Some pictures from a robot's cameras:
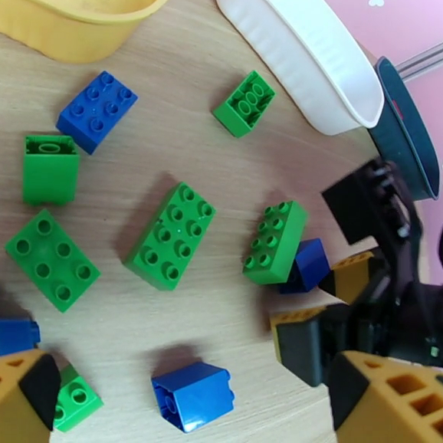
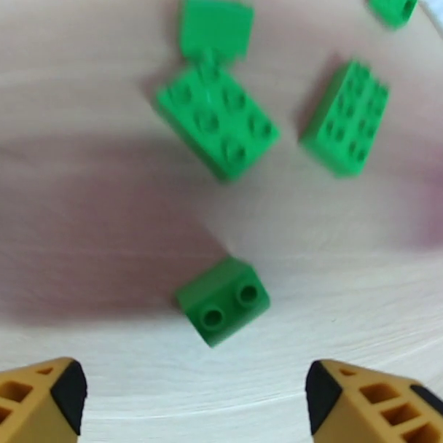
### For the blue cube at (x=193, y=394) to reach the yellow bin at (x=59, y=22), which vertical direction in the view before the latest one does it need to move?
Up

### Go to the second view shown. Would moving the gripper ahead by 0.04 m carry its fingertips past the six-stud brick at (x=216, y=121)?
No

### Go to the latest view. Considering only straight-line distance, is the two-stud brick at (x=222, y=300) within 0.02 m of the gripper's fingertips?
No

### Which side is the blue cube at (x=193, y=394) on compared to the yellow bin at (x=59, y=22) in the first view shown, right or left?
Right

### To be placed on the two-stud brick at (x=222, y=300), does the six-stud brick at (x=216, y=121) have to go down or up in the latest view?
Down

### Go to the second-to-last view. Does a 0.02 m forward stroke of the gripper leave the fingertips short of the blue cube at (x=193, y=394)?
Yes

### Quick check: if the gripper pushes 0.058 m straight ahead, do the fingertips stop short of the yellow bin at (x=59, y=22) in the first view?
Yes

